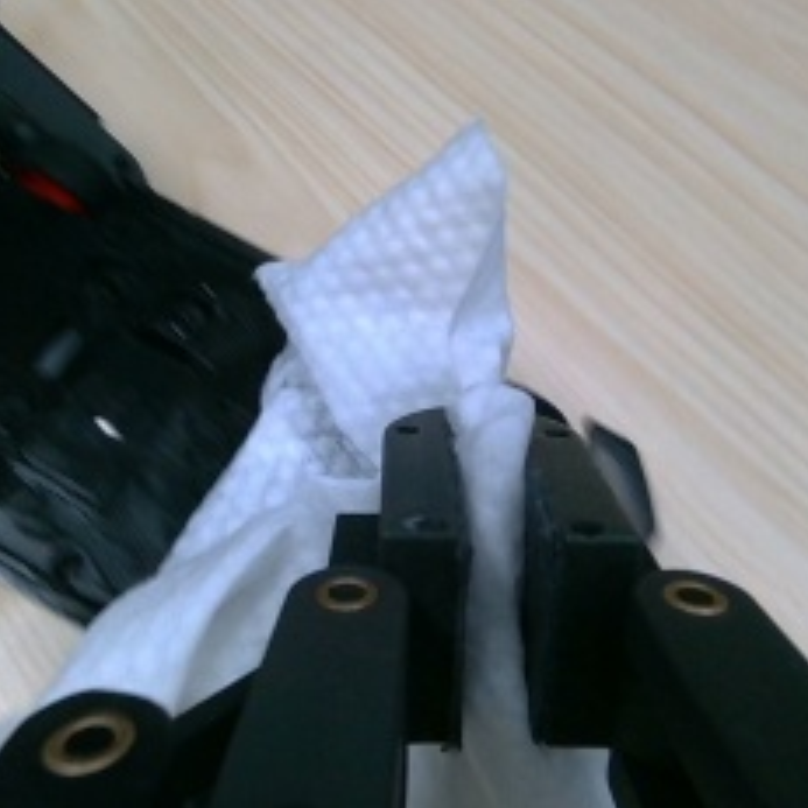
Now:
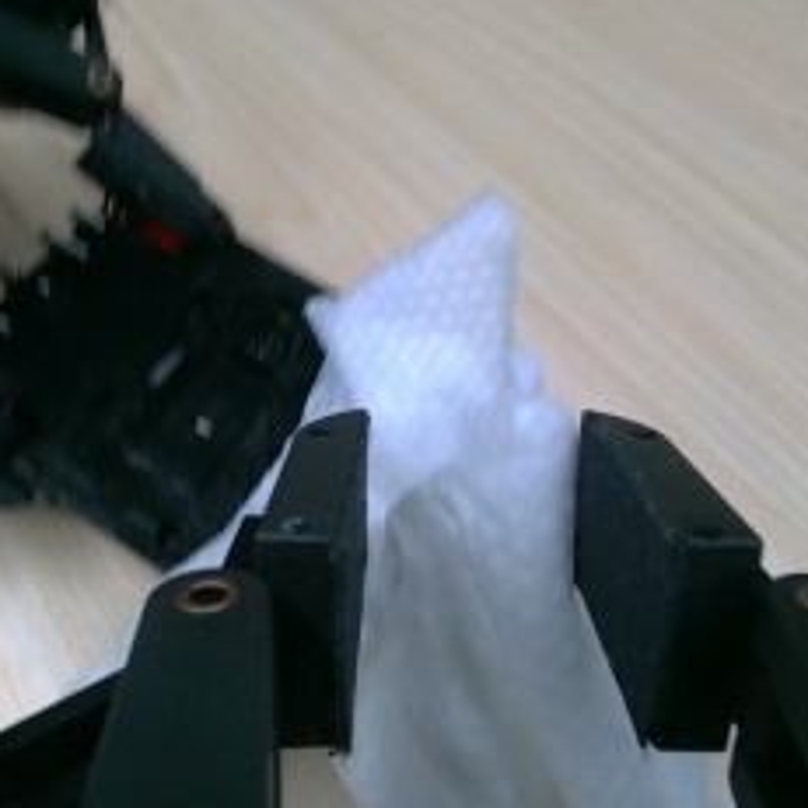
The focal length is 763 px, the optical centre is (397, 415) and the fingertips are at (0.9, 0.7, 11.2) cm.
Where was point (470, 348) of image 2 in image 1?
[459, 327]
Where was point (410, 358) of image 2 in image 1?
[389, 342]
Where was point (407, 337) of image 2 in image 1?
[384, 316]
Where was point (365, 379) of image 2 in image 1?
[336, 370]
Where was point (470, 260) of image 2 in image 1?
[455, 217]
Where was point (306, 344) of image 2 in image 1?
[235, 321]
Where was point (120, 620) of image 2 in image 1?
[32, 664]
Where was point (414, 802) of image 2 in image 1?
out of view
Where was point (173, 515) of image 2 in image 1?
[73, 540]
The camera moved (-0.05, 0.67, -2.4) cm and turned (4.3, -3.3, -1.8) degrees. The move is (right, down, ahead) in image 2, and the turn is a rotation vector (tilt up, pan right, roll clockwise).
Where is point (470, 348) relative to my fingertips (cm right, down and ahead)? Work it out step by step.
In image 1: (459, 327)
Lens distortion: small
Without the rotation = (459, 327) rotated by (-4.3, 3.3, 1.8) degrees = (505, 387)
Shift in y = 387 - 348 = 39 px
Pixels from centre = 387 - 415 = -28 px
Depth = (focal length * move down - pixels from centre * move ahead) / shift = (763 * 0.67 - (-28) * (-2.4)) / 39 = (511.21 - 67.2) / 39 = 444.01 / 39 = 11.4 cm
Right of the camera = (x - centre x) * depth / focal length = (470 - 397) * 11.4 / 763 = 1.1 cm
Down from the camera = (y - centre y) * depth / focal length = (348 - 415) * 11.4 / 763 = -1.0 cm
From the fingertips = (right, down, depth) - fingertips = (1.1, -1.0, 11.4) - (0.9, 0.7, 11.2) = (0.2, -1.7, 0.2) cm
Would closing now pinch that exact spot? maybe
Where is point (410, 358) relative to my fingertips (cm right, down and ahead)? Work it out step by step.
In image 1: (389, 342)
Lens distortion: small
Without the rotation = (389, 342) rotated by (-4.3, 3.3, 1.8) degrees = (434, 400)
Shift in y = 400 - 358 = 42 px
Pixels from centre = 400 - 415 = -15 px
Depth = (focal length * move down - pixels from centre * move ahead) / shift = (763 * 0.67 - (-15) * (-2.4)) / 42 = (511.21 - 36) / 42 = 475.21 / 42 = 11.3 cm
Right of the camera = (x - centre x) * depth / focal length = (410 - 397) * 11.3 / 763 = 0.2 cm
Down from the camera = (y - centre y) * depth / focal length = (358 - 415) * 11.3 / 763 = -0.8 cm
From the fingertips = (right, down, depth) - fingertips = (0.2, -0.8, 11.3) - (0.9, 0.7, 11.2) = (-0.7, -1.5, 0.1) cm
Would closing now pinch that exact spot? maybe
